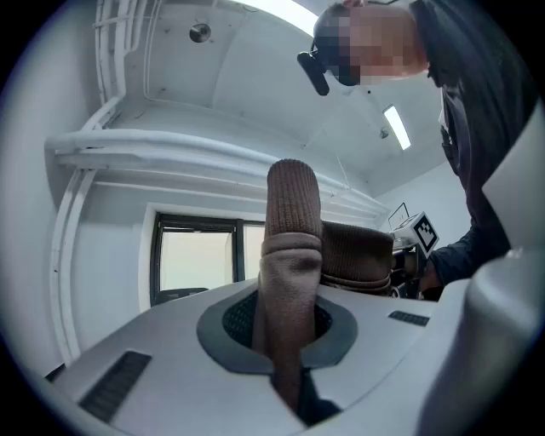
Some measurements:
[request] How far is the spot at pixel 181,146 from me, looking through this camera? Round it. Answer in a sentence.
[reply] The depth is 0.6 meters.
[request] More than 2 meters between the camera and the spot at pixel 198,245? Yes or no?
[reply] No.
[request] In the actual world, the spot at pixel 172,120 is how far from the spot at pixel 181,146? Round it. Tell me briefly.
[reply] Close to 1.1 meters.
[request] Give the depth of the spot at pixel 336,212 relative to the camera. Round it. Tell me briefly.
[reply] Depth: 2.1 meters.
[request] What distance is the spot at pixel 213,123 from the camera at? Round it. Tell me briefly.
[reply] 1.4 meters from the camera.
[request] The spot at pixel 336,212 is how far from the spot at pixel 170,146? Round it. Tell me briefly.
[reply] 2.3 meters or so.
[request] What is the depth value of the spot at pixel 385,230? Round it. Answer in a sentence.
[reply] The camera is 2.8 meters from the spot at pixel 385,230.
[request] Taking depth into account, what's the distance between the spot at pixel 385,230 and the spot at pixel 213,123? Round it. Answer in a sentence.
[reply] That's roughly 4.4 meters.
